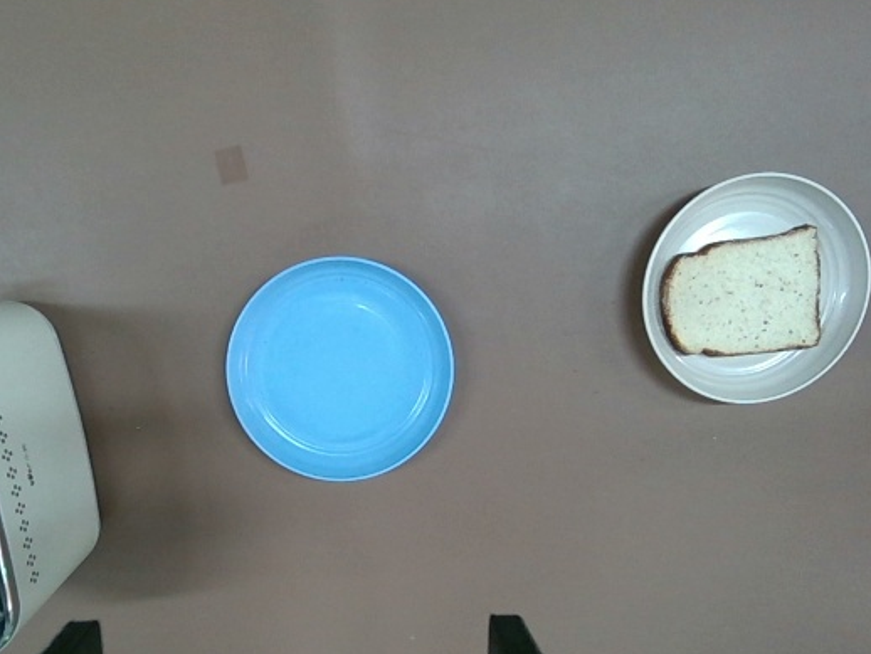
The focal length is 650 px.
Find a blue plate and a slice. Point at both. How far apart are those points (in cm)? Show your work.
Blue plate: at (342, 370), depth ≈ 58.7 cm
Slice: at (742, 295), depth ≈ 56.6 cm
Gap across the image ≈ 35.6 cm
Depth gap = 58.7 − 56.6 = 2.1 cm
Straight-line distance = √(gap across the image² + depth gap²) = √(35.6² + 2.1²) = 35.7 cm
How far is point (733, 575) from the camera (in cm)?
63.1
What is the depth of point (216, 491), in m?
0.61
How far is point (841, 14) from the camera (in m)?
0.55
